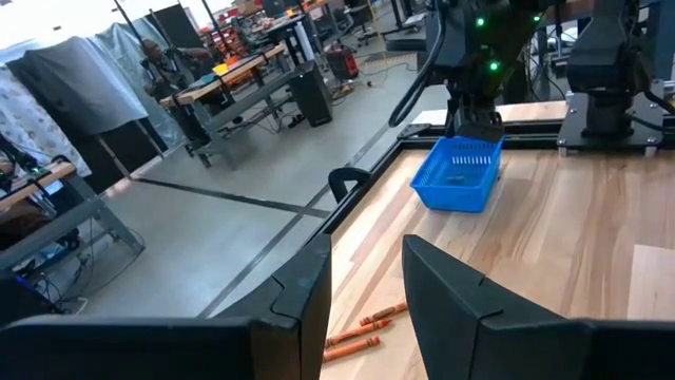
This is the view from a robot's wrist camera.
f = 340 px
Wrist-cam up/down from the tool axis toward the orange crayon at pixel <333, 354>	Down
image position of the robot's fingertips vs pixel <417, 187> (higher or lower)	Lower
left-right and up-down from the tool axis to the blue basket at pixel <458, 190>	16.2cm to the right, 11.2cm down
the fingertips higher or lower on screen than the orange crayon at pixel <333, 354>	Higher
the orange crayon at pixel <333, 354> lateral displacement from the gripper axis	1.8cm to the left
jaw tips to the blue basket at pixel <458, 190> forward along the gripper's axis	37.5cm
